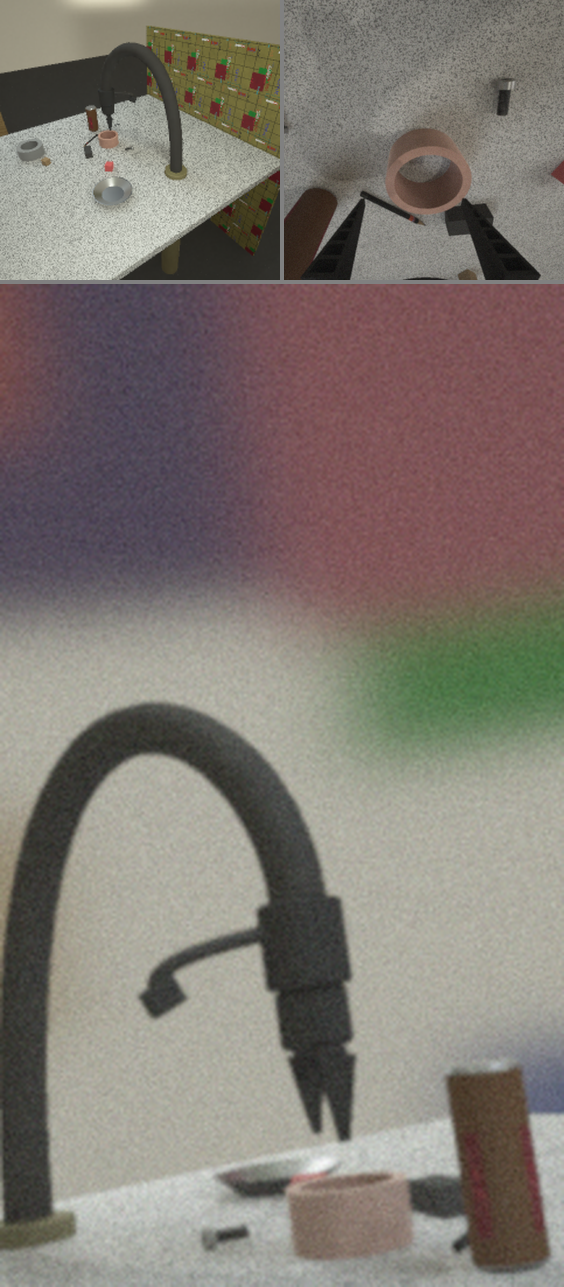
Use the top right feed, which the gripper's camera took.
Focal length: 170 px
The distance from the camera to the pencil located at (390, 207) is 254 mm.
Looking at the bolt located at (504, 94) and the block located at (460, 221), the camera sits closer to the bolt.
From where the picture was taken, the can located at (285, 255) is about 146 mm away.
